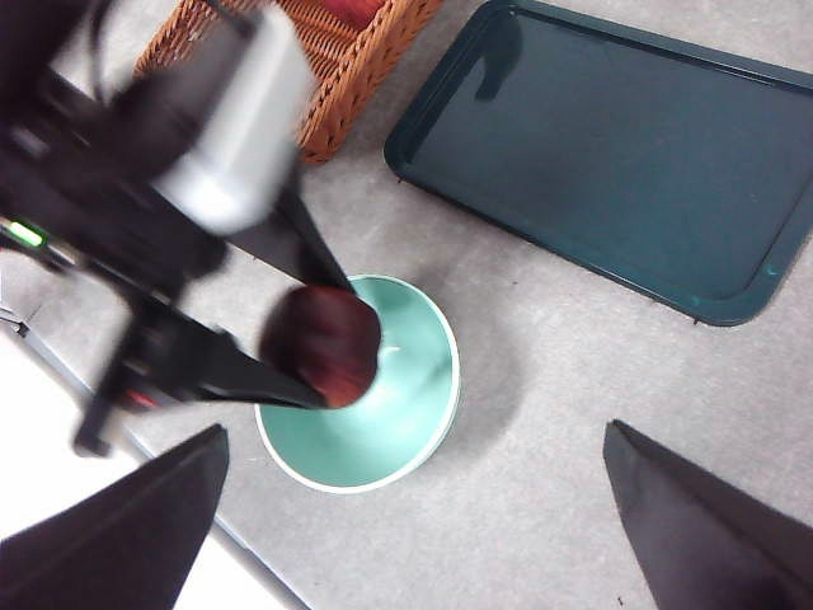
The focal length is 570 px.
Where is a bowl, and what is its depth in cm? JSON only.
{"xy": [395, 421], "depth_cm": 35.0}
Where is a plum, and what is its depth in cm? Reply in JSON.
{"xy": [324, 345], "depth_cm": 23.8}
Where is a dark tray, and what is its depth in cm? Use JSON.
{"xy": [610, 153], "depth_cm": 36.6}
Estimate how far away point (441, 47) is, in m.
0.444
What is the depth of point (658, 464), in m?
0.099
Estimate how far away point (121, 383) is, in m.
0.194
